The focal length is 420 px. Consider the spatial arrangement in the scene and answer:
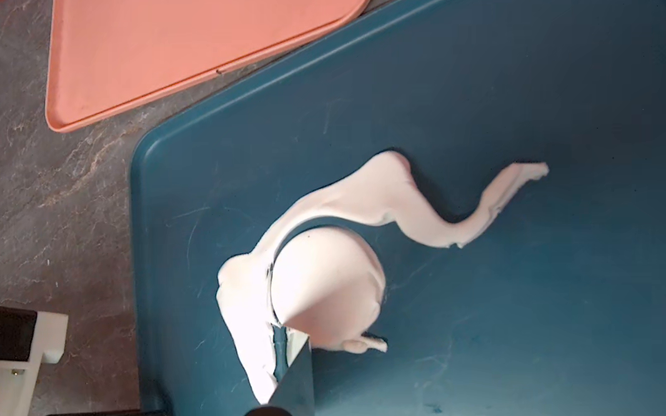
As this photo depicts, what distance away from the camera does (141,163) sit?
370 mm

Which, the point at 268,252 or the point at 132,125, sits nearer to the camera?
the point at 268,252

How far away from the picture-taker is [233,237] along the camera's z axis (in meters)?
0.317

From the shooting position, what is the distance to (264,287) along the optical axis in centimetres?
29.3

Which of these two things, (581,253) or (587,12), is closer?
(581,253)

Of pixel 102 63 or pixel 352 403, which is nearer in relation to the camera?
pixel 352 403

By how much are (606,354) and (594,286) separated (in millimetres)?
31

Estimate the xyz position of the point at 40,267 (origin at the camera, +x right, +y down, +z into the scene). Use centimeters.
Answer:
(-32.2, 6.1, 41.3)

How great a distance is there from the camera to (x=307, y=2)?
332 millimetres

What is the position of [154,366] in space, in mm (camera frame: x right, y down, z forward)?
(-150, 124, 326)

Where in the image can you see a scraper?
(295,377)

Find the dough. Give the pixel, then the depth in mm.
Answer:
[409, 198], 267 mm

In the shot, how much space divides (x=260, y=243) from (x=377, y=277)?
0.297ft

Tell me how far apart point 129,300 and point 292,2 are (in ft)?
0.903

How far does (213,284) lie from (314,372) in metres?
0.102

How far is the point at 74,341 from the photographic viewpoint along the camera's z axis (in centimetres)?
37.5

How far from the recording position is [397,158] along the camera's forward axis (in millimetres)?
275

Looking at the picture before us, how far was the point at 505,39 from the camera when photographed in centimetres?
27.1

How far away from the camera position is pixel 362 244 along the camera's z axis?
0.902 ft
